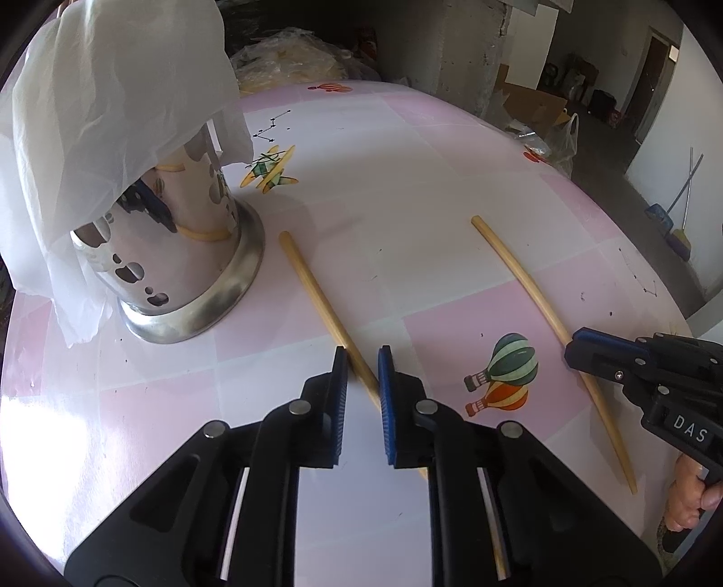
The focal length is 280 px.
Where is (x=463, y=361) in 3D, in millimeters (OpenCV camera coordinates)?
(51, 38, 132)

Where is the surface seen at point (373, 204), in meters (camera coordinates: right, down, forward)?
(0.007, -0.058, 0.186)

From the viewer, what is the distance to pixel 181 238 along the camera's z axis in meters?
0.10

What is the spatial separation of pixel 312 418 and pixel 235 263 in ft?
0.34

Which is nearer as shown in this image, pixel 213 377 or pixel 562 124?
pixel 213 377

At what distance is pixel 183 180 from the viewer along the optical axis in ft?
0.30

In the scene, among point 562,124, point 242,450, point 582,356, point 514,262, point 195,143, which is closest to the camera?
point 242,450

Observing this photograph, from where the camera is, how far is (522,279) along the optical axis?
0.16m

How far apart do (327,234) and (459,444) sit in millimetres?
141

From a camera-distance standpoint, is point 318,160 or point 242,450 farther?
point 318,160

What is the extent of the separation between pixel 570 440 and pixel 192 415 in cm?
20.4

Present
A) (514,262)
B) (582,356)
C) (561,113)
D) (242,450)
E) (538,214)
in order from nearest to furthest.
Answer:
(242,450), (582,356), (514,262), (538,214), (561,113)

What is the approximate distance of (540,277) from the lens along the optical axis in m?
0.16

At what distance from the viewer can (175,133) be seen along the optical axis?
6.1cm

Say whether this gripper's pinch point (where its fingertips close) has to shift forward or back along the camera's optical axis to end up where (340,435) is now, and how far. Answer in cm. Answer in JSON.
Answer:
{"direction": "back", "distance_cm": 5.3}

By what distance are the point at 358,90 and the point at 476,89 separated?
0.758ft

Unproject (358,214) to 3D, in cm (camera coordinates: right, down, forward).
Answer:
(-0.3, -4.9, 18.1)

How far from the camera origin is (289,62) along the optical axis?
1.013ft

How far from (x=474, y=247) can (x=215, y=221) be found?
154 mm

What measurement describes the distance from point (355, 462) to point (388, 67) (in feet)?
2.09

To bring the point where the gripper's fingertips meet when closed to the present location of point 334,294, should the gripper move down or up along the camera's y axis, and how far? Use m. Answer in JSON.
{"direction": "up", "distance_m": 0.031}

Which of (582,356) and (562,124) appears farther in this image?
(562,124)

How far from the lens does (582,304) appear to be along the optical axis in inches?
5.95

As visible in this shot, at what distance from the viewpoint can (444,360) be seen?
0.432 feet

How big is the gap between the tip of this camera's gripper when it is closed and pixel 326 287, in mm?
45

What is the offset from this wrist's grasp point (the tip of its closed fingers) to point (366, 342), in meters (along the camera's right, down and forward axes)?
(0.002, -0.008, 0.006)

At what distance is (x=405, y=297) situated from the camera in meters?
0.15
